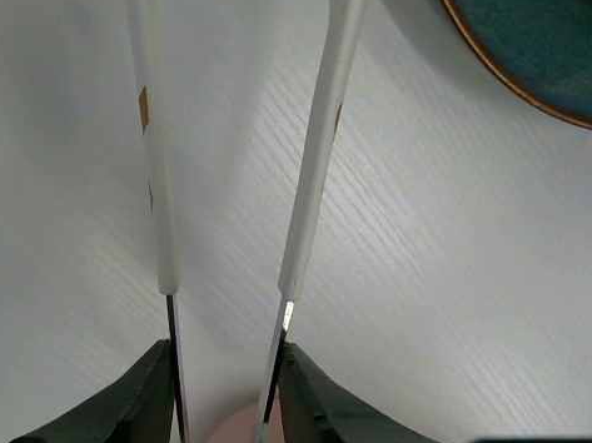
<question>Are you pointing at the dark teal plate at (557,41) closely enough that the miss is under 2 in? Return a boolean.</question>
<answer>False</answer>
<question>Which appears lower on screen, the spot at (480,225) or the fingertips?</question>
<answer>The fingertips</answer>
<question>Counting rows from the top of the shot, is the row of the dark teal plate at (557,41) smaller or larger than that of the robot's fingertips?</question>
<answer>Smaller</answer>
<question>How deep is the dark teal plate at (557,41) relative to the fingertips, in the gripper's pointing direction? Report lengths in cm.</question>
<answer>9.6 cm</answer>
